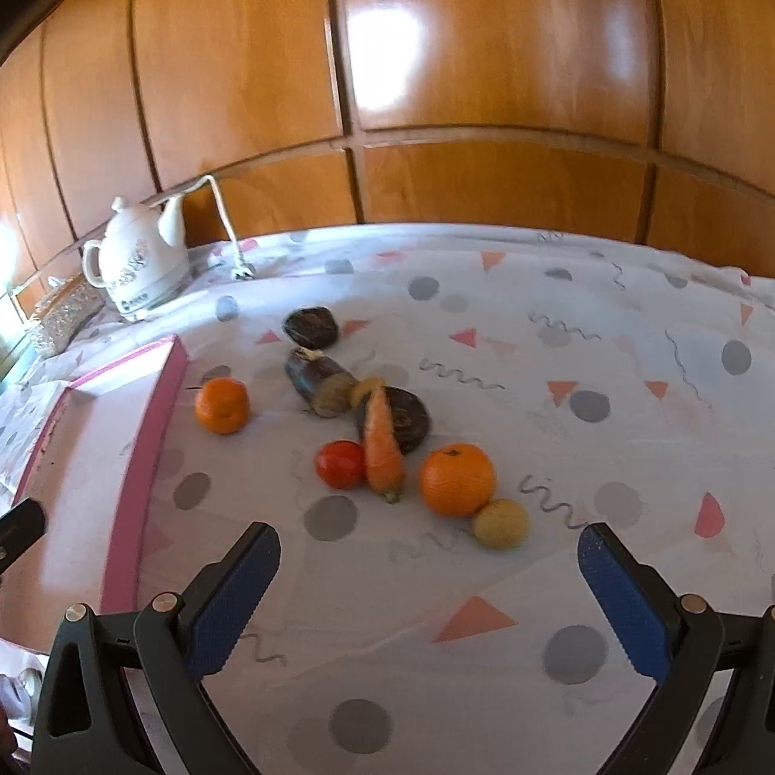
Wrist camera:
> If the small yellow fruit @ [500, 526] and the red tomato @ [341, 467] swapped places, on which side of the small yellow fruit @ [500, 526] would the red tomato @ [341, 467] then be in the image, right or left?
right
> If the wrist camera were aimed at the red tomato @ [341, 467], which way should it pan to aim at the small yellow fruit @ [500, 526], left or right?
right
